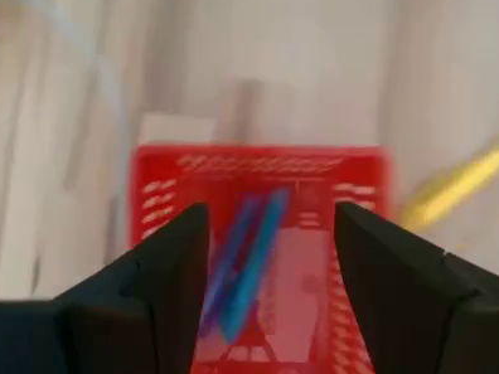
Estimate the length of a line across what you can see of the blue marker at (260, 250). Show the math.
Actual span ≈ 8.8 cm
Edges: (225, 337), (286, 189)
Apparent span = sqrt((286 - 225)^2 + (337 - 189)^2) = 160 px
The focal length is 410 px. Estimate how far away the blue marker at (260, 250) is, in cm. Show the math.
Depth = focal length * actual span / apparent span = 410 * 8.8 / 160 = 22.6 cm
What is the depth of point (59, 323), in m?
0.035
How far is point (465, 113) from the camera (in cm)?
23.4
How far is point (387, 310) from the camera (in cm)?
7.8
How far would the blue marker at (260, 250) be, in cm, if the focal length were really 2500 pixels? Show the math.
Depth = focal length * actual span / apparent span = 2500 * 8.8 / 160 = 137.5 cm
